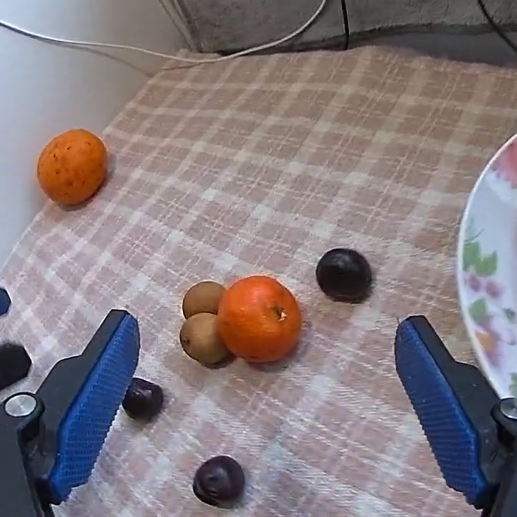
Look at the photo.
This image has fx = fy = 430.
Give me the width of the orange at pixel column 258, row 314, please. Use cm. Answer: Approximately 3.8 cm.
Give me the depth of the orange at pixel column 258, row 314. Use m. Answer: Approximately 0.187 m.
